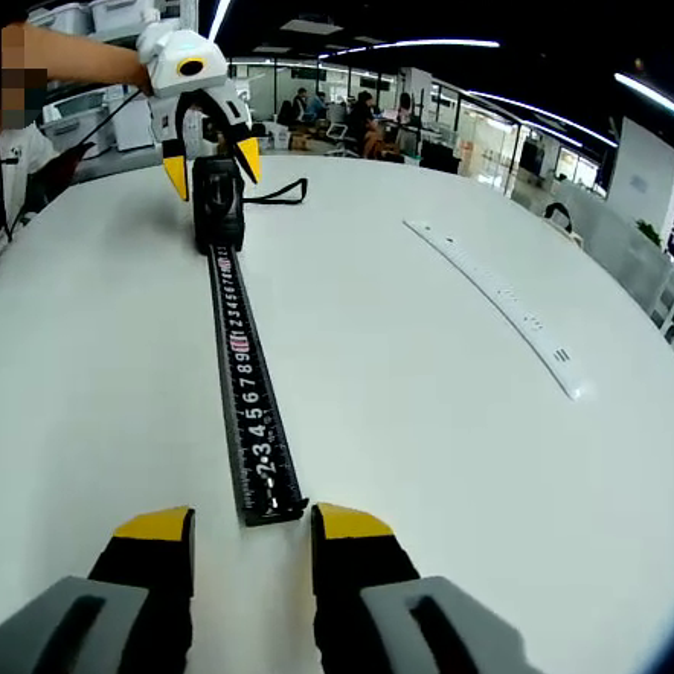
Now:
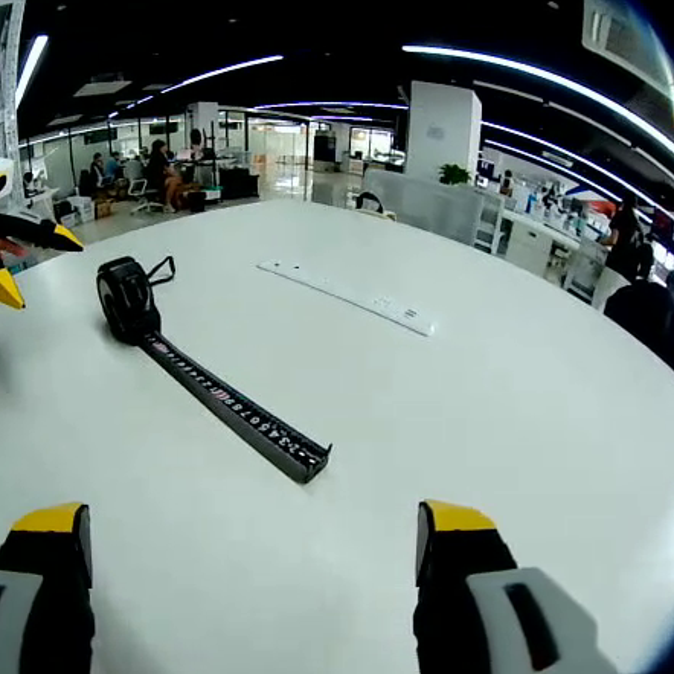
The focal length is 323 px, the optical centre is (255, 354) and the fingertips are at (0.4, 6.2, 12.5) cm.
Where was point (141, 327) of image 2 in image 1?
[218, 236]
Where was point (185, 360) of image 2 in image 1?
[238, 287]
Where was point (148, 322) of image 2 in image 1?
[227, 233]
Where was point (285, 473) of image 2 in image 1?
[237, 490]
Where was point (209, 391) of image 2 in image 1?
[230, 332]
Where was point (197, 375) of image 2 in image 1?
[234, 309]
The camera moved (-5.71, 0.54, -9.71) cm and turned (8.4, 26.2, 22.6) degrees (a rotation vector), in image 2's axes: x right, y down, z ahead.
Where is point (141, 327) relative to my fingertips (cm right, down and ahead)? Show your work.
Match in image 1: (218, 236)
Lens distortion: small
Without the rotation = (218, 236) rotated by (-8.4, -26.2, -22.6) degrees = (12, 327)
Parallax in x = 12 - 141 = -129 px
Pixels from centre = 12 - 255 = -243 px
Depth = (focal length * move right - pixels from centre * move ahead) / parallax = (323 * (-5.71) - (-243) * (-9.71)) / (-129) = (-1844.33 - 2359.53) / (-129) = -4203.86 / (-129) = 32.6 cm
Right of the camera: about -12.1 cm
Down from the camera: about -2.9 cm
From the fingertips = (right, down, depth) - fingertips = (-12.1, -2.9, 32.6) - (0.4, 6.2, 12.5) = (-12.5, -9.1, 20.1) cm
Between the fingers? no
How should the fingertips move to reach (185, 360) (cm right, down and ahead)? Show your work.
Match in image 1: (238, 287)
Lens distortion: small
Without the rotation = (238, 287) rotated by (-8.4, -26.2, -22.6) degrees = (60, 373)
Parallax in x = 60 - 185 = -125 px
Pixels from centre = 60 - 255 = -195 px
Depth = (focal length * move right - pixels from centre * move ahead) / parallax = (323 * (-5.71) - (-195) * (-9.71)) / (-125) = (-1844.33 - 1893.45) / (-125) = -3737.78 / (-125) = 29.9 cm
Right of the camera = (x - centre x) * depth / focal length = (185 - 255) * 29.9 / 323 = -6.5 cm
Down from the camera = (y - centre y) * depth / focal length = (360 - 354) * 29.9 / 323 = 0.6 cm
From the fingertips = (right, down, depth) - fingertips = (-6.5, 0.6, 29.9) - (0.4, 6.2, 12.5) = (-6.9, -5.6, 17.4) cm
Between the fingers? no
